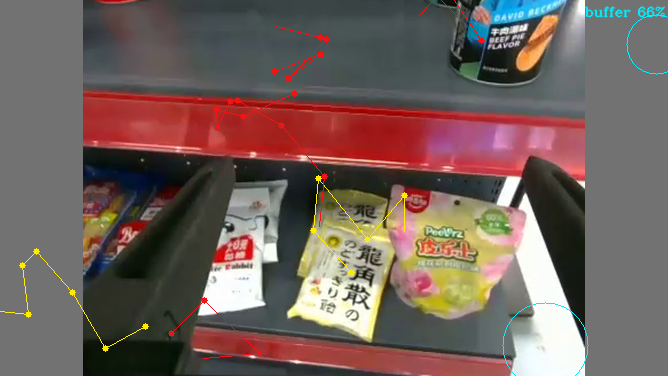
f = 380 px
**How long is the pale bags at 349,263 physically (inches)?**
around 7.1 in

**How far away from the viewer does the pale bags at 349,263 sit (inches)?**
around 24.3 in

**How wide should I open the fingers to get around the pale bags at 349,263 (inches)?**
around 4.7 in

